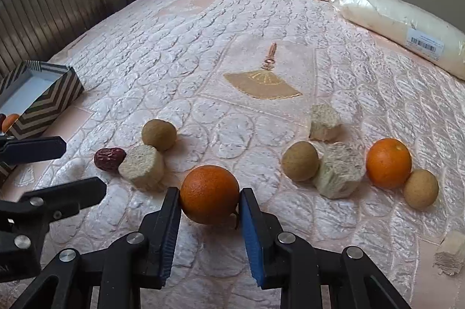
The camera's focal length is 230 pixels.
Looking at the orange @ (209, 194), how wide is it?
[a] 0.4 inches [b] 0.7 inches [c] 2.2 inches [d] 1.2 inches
d
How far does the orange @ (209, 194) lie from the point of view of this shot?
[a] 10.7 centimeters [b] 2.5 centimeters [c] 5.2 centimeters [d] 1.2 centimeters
a
